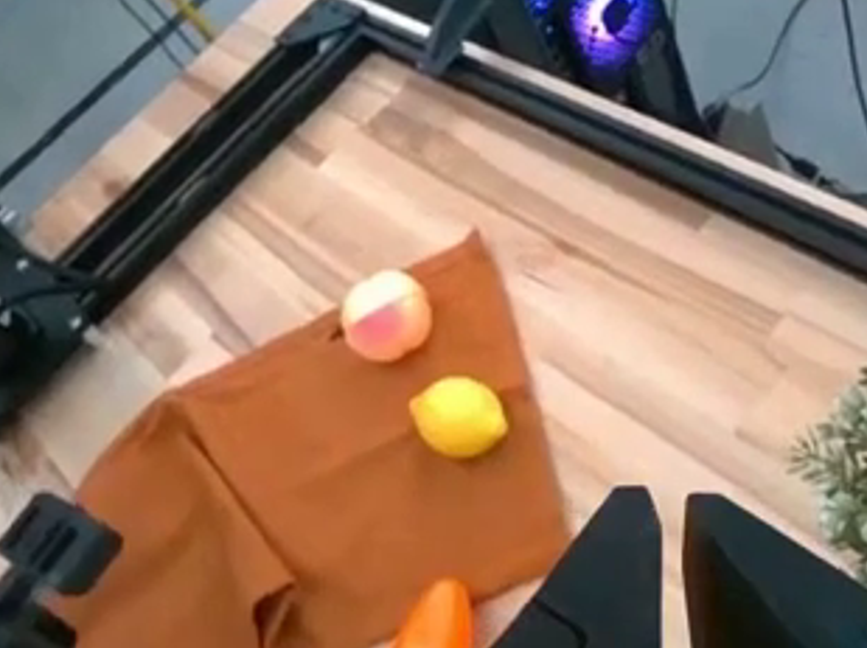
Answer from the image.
the depth at the lemon? Measure in centimetres.

48.1 centimeters

the lemon how wide
Measure in centimetres.

4.7 centimeters

